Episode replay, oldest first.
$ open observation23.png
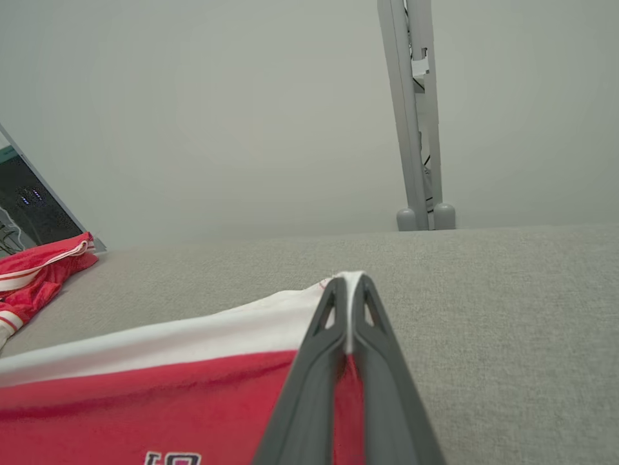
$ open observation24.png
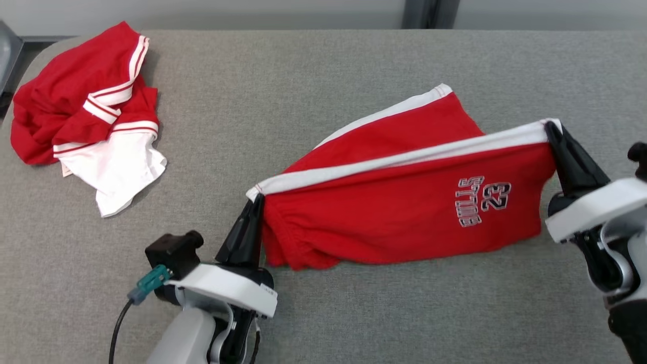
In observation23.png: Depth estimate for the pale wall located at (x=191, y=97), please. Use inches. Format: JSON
{"answer_in": 26.0}
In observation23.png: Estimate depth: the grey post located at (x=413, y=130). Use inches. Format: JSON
{"answer_in": 21.4}
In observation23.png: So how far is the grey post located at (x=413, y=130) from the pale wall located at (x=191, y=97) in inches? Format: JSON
{"answer_in": 17.0}
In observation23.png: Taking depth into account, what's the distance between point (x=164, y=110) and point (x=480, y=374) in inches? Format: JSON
{"answer_in": 28.9}
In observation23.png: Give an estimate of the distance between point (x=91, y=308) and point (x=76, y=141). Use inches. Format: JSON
{"answer_in": 24.5}
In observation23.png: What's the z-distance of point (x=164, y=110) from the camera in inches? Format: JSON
{"answer_in": 27.5}
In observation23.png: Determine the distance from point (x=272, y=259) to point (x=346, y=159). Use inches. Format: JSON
{"answer_in": 12.3}
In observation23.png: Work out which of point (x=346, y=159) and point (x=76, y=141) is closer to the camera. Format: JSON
{"answer": "point (x=346, y=159)"}
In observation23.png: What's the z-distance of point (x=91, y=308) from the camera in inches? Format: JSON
{"answer_in": 15.6}
